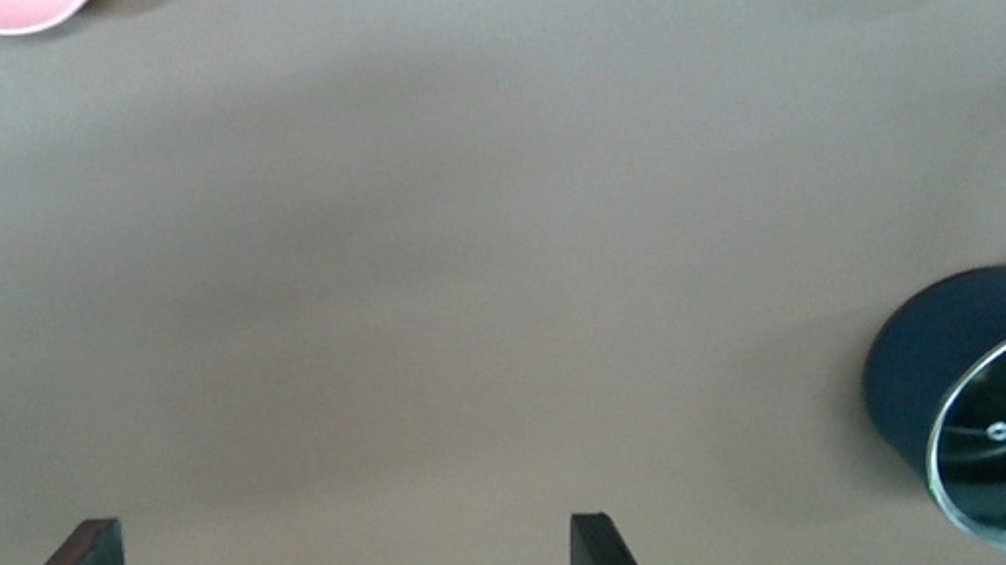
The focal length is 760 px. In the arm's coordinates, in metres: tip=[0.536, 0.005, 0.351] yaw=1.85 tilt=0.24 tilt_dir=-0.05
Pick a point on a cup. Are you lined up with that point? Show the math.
Cup: pixel (942, 373)
Where the gripper would land: (420, 156)
Error right in the picture ≈ 0.320 m
Error up in the picture ≈ -0.119 m
Picture right, in the arm's axes = (cos(yaw), sin(yaw)) = (cos(1.85), sin(1.85)) = (-0.276, 0.961)
Picture up, in the arm's axes = (-sin(yaw), cos(yaw)) = (-0.961, -0.276)
Move = error right × picture right + error up × picture up = 0.320 × (-0.276, 0.961) + (-0.119) × (-0.961, -0.276) = (0.026, 0.340) m
Target = tip + move = (0.536, 0.005) + (0.026, 0.340) = (0.562, 0.345) m
Distance to move = √(0.026² + 0.340²) = 0.341 m
Lined up (within 0.02 m)? 0.341 ≥ 0.02, so no
